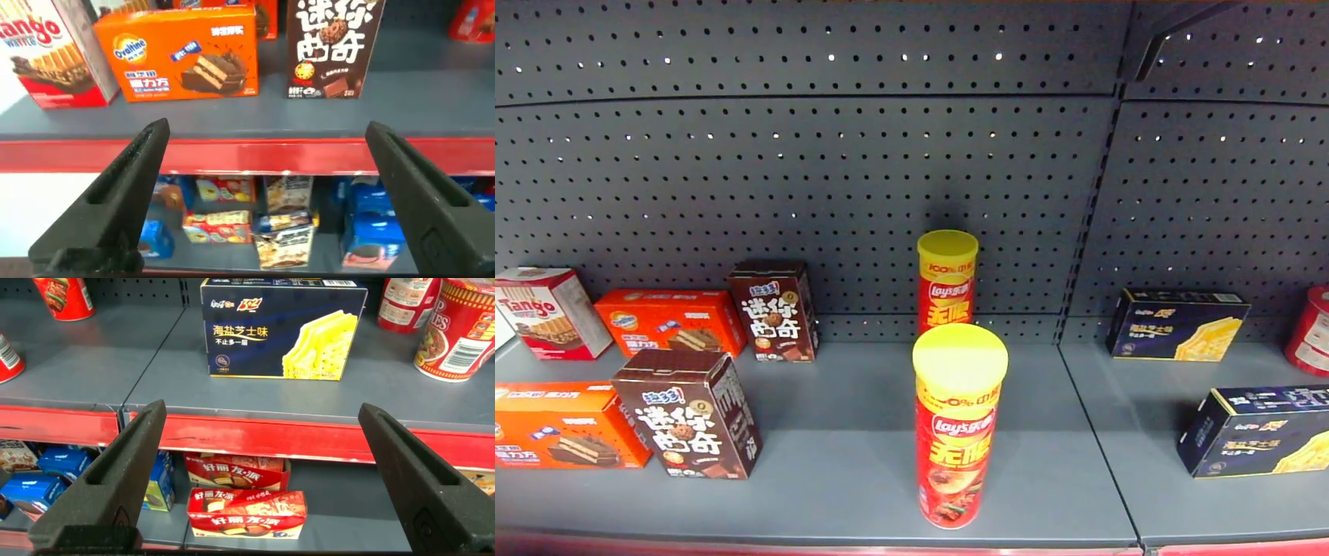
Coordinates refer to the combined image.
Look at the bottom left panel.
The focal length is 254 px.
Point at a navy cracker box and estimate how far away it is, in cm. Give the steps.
Position in the image: (282, 328)
Endpoints: (204, 325), (355, 330)
Size in pixels = √((355 − 204)² + (330 − 325)²) = 151 px
Physical size ≈ 16.7 cm
Distance = focal length × physical size / size in pixels = 254 × 16.7 / 151 = 28.1 cm
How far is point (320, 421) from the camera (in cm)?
27.6
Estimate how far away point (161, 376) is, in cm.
31.7
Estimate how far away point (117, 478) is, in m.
0.077
